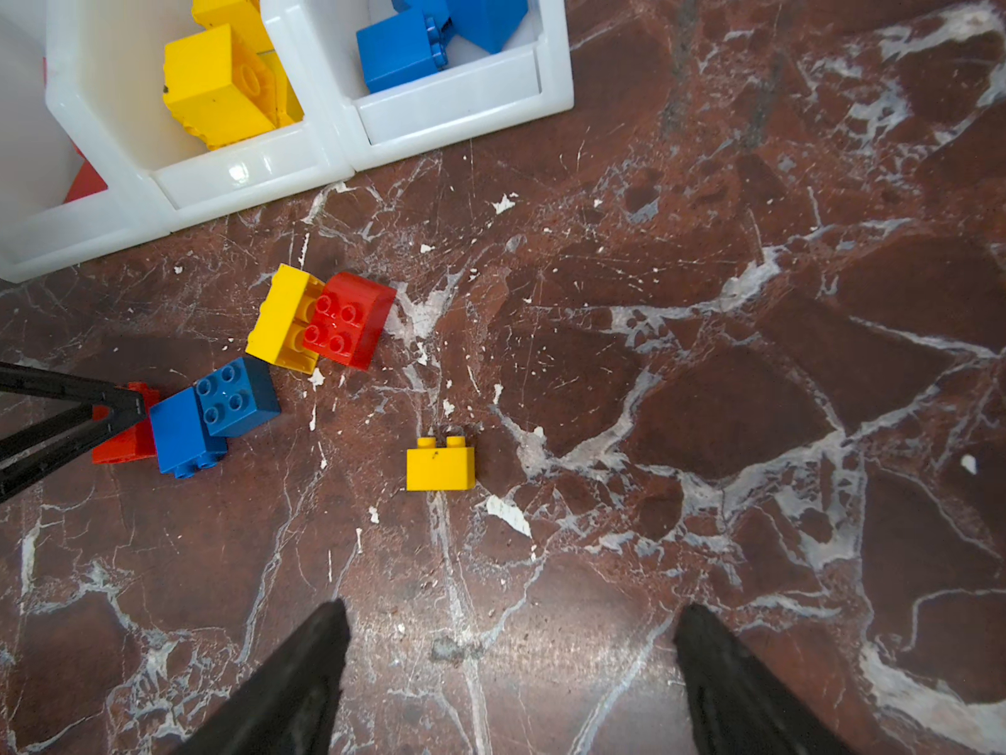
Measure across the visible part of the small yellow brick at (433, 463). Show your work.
Physical span ~ 3.4 cm
Edge pixels: (407, 464), (475, 463)
Span in pixels = sqrt((475 - 407)**2 + (464 - 463)**2) = 68 px
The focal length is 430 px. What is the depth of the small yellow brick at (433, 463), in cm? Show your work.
Distance = focal length * physical span / span in pixels = 430 * 3.4 / 68 = 21.5 cm
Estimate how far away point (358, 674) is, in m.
0.22
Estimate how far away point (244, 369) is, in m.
0.24
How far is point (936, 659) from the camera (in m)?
0.17
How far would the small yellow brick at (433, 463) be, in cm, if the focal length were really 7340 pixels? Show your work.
Distance = focal length * physical span / span in pixels = 7340 * 3.4 / 68 = 367.0 cm
